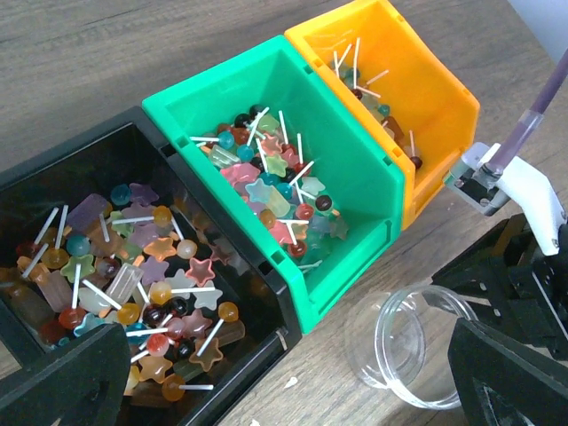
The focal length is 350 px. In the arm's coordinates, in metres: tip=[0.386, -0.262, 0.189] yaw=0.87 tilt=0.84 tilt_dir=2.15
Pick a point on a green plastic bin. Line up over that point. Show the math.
Green plastic bin: at (271, 75)
Going straight down, the gripper lands at: (218, 345)
Offset right in the picture ≈ 0.023 m
Offset up in the picture ≈ 0.202 m
Picture right, in the arm's axes = (cos(yaw), sin(yaw)) = (cos(0.87), sin(0.87)) = (0.645, 0.764)
Picture up, in the arm's axes = (-sin(yaw), cos(yaw)) = (-0.764, 0.645)
Move = offset right × picture right + offset up × picture up = 0.023 × (0.645, 0.764) + 0.202 × (-0.764, 0.645) = (-0.139, 0.148) m
New position = tip + move = (0.386, -0.262) + (-0.139, 0.148) = (0.247, -0.114) m
Distance to move = √((-0.139)² + 0.148²) = 0.203 m
Lined up to begin with (within 0.02 m)? 0.203 ≥ 0.02, so no
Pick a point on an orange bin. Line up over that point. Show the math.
Orange bin: at (429, 101)
Going straight down, the gripper lands at: (218, 345)
Offset right in the picture ≈ 0.180 m
Offset up in the picture ≈ 0.216 m
Picture right, in the arm's axes = (cos(yaw), sin(yaw)) = (cos(0.87), sin(0.87)) = (0.645, 0.764)
Picture up, in the arm's axes = (-sin(yaw), cos(yaw)) = (-0.764, 0.645)
Move = offset right × picture right + offset up × picture up = 0.180 × (0.645, 0.764) + 0.216 × (-0.764, 0.645) = (-0.049, 0.277) m
New position = tip + move = (0.386, -0.262) + (-0.049, 0.277) = (0.337, 0.015) m
Distance to move = √((-0.049)² + 0.277²) = 0.281 m
Lined up to begin with (within 0.02 m)? 0.281 ≥ 0.02, so no
